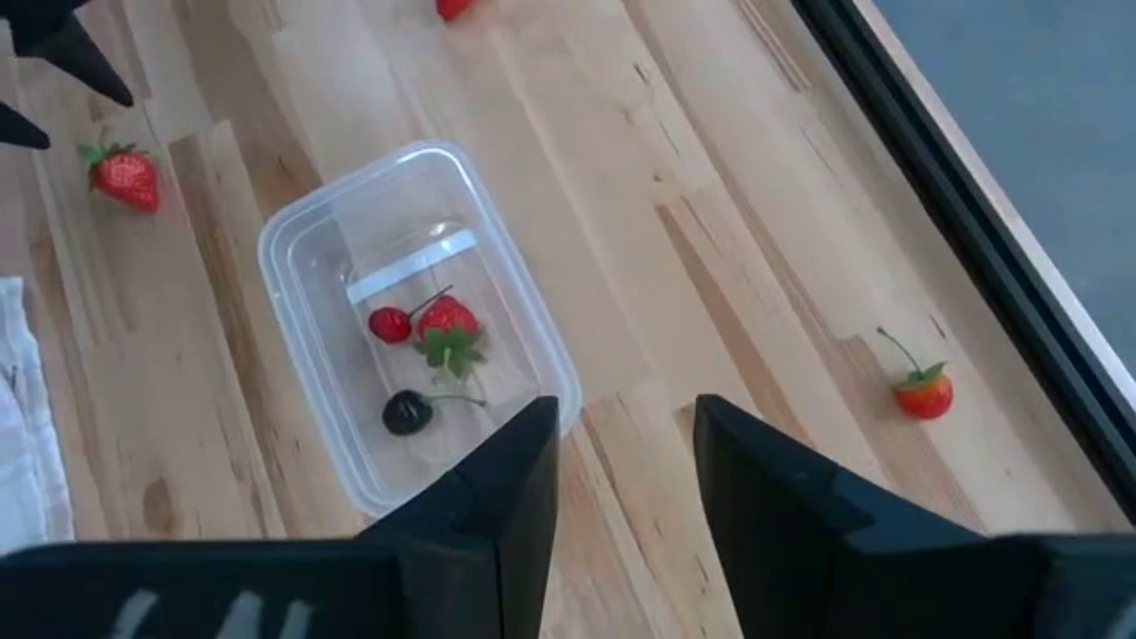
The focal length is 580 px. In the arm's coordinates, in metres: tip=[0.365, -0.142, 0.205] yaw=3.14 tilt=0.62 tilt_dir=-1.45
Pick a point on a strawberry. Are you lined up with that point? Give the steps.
Strawberry: at (119, 167)
Going straight down, the gripper lands at: (632, 454)
Error right in the picture ~ -0.308 m
Error up in the picture ~ 0.169 m
Picture right, in the arm's axes = (cos(yaw), sin(yaw)) = (cos(3.14), sin(3.14)) = (-1.000, 0.002)
Picture up, in the arm's axes = (-sin(yaw), cos(yaw)) = (-0.002, -1.000)
Move = error right * picture right + error up * picture up = -0.308 * (-1.000, 0.002) + 0.169 * (-0.002, -1.000) = (0.308, -0.170) m
Target = tip + move = (0.365, -0.142) + (0.308, -0.170) = (0.673, -0.312) m
Length of the move = sqrt(0.308**2 + (-0.170)**2) = 0.352 m
Lined up (within 0.02 m)? 0.352 >= 0.02, so no
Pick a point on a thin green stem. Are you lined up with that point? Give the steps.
Thin green stem: at (881, 331)
Going straight down, the gripper lands at: (632, 454)
Error right in the picture ~ 0.141 m
Error up in the picture ~ 0.068 m
Picture right, in the arm's axes = (cos(yaw), sin(yaw)) = (cos(3.14), sin(3.14)) = (-1.000, 0.002)
Picture up, in the arm's axes = (-sin(yaw), cos(yaw)) = (-0.002, -1.000)
Move = error right * picture right + error up * picture up = 0.141 * (-1.000, 0.002) + 0.068 * (-0.002, -1.000) = (-0.141, -0.068) m
Target = tip + move = (0.365, -0.142) + (-0.141, -0.068) = (0.224, -0.210) m
Length of the move = sqrt((-0.141)**2 + (-0.068)**2) = 0.157 m
Lined up (within 0.02 m)? 0.157 >= 0.02, so no
